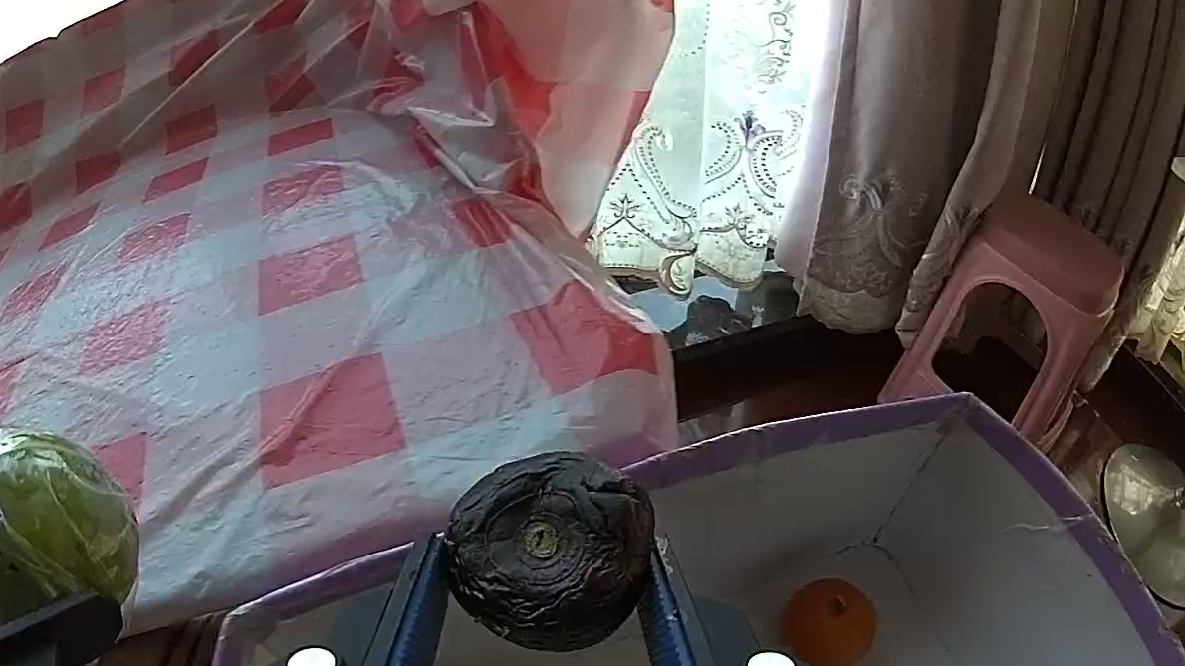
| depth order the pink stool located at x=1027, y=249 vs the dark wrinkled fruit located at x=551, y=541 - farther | The pink stool |
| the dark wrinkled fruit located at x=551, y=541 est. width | 3.8 cm |
